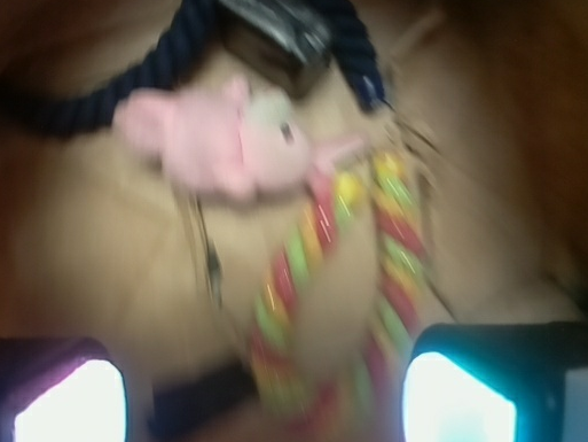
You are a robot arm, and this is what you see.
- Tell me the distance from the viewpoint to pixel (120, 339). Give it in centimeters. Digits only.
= 16.3
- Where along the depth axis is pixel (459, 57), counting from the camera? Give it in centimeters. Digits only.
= 18.2
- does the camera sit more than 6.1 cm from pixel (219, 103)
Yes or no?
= Yes
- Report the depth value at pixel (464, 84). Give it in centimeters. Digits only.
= 18.3
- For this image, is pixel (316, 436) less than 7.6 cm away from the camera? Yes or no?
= No
